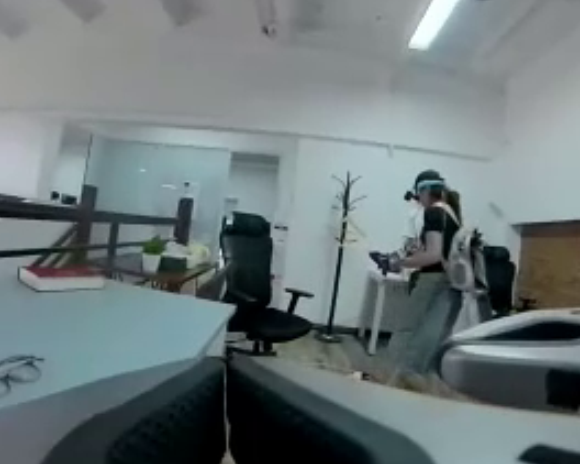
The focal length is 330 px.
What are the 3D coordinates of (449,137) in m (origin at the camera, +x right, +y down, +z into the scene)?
(2.052, -1.156, 4.033)

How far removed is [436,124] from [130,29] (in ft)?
14.811

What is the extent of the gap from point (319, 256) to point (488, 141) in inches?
104.25

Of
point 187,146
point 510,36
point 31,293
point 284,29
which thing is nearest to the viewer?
point 31,293

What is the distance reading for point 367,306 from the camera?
4018mm

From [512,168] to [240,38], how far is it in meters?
3.899

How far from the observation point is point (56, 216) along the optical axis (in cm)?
152.2

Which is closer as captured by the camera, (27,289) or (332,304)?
(27,289)

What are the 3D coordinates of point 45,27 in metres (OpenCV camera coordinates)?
(-3.875, -3.324, 3.845)

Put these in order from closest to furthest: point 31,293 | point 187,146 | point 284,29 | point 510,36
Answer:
1. point 31,293
2. point 510,36
3. point 284,29
4. point 187,146

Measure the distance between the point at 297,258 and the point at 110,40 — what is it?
4.192 metres

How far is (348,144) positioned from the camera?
160.79 inches

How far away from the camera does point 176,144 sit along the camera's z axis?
5132 millimetres

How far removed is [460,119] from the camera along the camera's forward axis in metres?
4.037

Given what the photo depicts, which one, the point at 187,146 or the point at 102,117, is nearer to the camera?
the point at 102,117

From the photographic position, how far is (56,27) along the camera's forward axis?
3.921 m

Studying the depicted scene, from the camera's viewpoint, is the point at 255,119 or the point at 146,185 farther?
the point at 146,185

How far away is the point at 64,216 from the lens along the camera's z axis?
160.2 cm

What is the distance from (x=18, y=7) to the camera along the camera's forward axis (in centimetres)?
321.9

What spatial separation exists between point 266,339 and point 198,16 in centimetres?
426.8

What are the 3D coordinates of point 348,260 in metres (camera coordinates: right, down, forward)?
(0.702, 0.345, 4.043)

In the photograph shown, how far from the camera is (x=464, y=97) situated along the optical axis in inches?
159.16

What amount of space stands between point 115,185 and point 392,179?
14.457 feet
